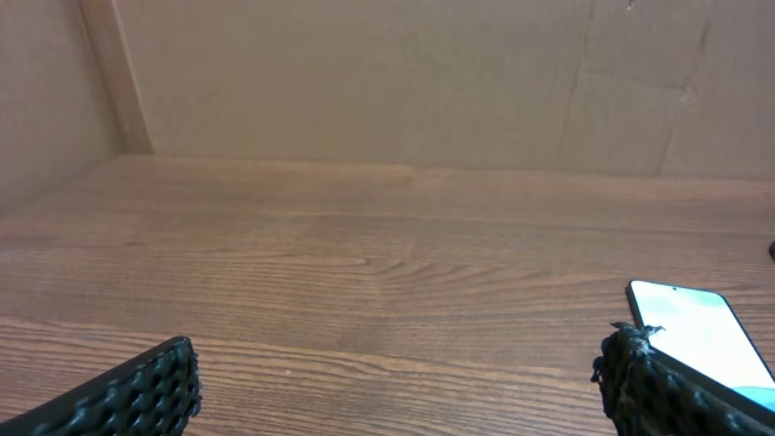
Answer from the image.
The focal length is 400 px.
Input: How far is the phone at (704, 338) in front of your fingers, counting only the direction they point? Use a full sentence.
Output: The approach-axis offset between the TCP and the phone at (704, 338) is 6.2 inches.
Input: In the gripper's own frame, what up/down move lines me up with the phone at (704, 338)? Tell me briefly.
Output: The gripper should go 5.6 inches down.
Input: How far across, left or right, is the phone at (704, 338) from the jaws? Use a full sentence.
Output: The arm's lateral step to align the jaws with the phone at (704, 338) is 9.6 inches right.
